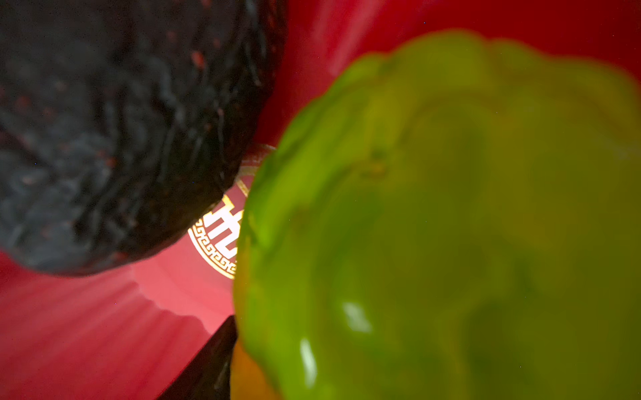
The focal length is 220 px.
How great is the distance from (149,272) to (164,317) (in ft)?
0.077

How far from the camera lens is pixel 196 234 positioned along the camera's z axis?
3.91 inches

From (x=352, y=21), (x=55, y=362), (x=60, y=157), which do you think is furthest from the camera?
(x=55, y=362)

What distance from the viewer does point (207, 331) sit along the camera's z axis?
115mm

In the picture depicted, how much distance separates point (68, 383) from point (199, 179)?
0.388ft

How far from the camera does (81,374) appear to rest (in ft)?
0.321

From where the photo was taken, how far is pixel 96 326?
0.103 m

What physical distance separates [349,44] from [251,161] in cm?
5.1

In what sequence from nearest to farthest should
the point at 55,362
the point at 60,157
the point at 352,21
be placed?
the point at 60,157 → the point at 352,21 → the point at 55,362

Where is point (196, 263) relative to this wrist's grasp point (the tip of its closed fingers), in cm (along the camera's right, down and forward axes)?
(-5.1, -2.2, 1.0)

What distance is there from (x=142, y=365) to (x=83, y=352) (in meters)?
0.025

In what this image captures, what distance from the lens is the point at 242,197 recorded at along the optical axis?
0.306 feet

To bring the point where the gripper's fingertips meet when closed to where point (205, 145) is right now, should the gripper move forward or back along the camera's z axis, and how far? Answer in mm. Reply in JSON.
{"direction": "back", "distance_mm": 46}

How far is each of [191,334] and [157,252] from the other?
79 millimetres

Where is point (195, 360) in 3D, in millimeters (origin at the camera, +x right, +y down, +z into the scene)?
(-34, 46, 68)

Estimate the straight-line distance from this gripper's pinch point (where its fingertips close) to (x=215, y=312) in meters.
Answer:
0.048

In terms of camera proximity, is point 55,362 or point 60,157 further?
point 55,362

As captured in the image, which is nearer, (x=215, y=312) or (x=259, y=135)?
(x=259, y=135)

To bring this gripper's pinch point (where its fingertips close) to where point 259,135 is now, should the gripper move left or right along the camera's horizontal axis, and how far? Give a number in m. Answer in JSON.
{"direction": "left", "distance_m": 0.017}

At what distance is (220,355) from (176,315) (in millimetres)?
58

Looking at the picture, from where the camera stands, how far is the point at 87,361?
0.099 meters

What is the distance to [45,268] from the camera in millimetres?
46

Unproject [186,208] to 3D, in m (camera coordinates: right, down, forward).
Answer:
(-0.029, 0.002, 0.054)

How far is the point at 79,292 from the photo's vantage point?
99mm

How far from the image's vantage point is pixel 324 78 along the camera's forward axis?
0.255 feet

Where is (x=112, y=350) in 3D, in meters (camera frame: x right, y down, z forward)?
(-0.091, 0.066, 0.104)
